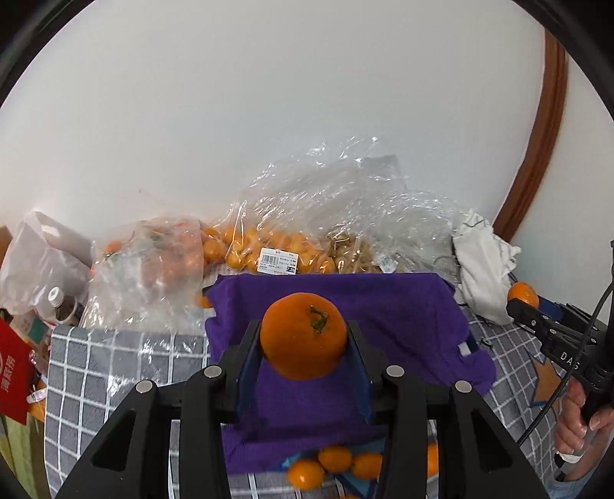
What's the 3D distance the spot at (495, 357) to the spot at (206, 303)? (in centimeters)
45.4 cm
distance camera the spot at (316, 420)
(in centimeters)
20.7 cm
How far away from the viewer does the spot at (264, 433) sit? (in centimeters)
18.5 cm
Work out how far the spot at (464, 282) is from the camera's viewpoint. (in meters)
0.377 m
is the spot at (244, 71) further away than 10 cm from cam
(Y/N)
Y
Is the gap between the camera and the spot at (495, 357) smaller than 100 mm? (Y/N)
N
